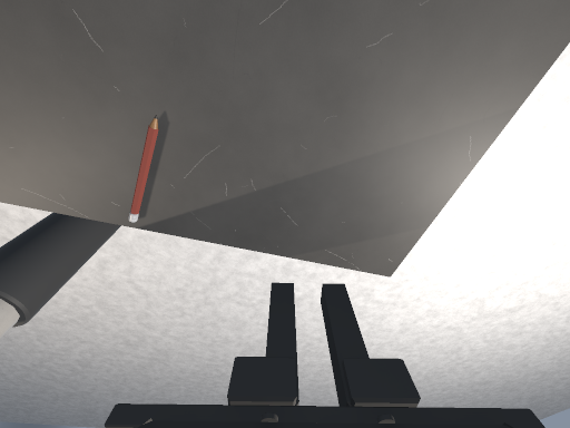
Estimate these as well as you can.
<question>What's the distance to the pencil @ 144,168 from the camera position?</question>
<answer>~19.9 cm.</answer>
<question>the spot at pixel 328,158 or the spot at pixel 531,106 nearer to camera</question>
<answer>The spot at pixel 328,158.</answer>
<question>Which one is less deep in the scene, the spot at pixel 345,182 or the spot at pixel 501,300?</question>
<answer>The spot at pixel 345,182.</answer>
<question>Determine whether the spot at pixel 159,234 is positioned at a distance of less than 200 cm from the camera.</question>
<answer>Yes.</answer>
